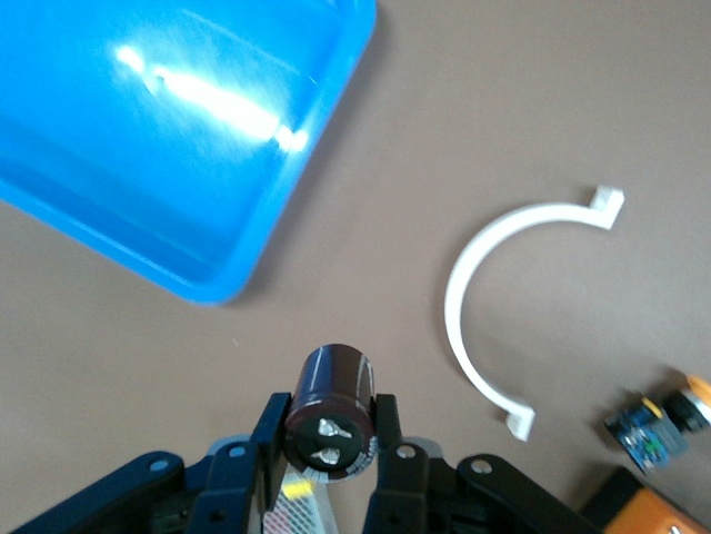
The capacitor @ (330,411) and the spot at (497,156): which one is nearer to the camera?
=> the capacitor @ (330,411)
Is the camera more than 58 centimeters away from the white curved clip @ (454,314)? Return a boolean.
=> False
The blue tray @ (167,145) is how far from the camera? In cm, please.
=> About 33.6 centimeters from the camera.
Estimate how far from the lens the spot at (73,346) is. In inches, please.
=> It's 14.4 inches away.
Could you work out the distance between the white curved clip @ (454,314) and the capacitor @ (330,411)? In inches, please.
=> Best guess: 8.1 inches.
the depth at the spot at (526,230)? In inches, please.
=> Depth: 13.0 inches.
